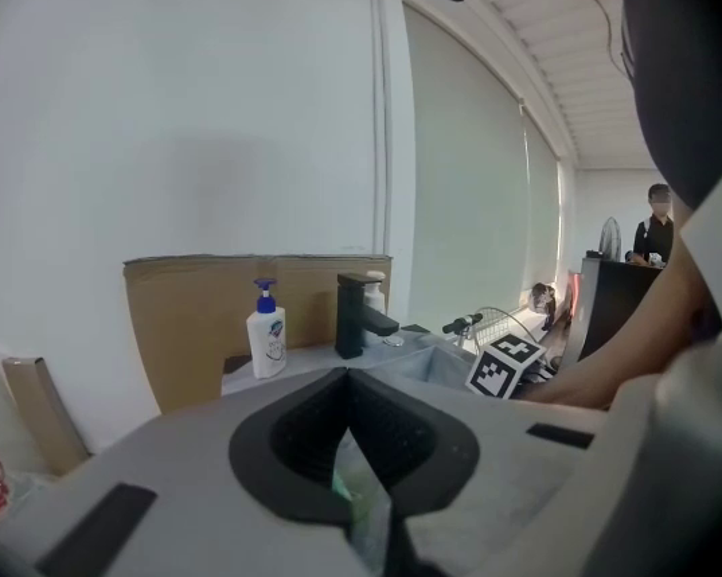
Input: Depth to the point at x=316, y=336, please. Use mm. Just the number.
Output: 462
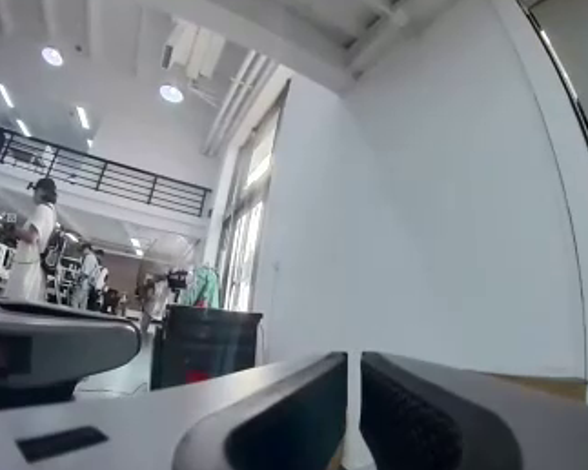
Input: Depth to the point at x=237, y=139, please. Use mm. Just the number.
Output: 5464
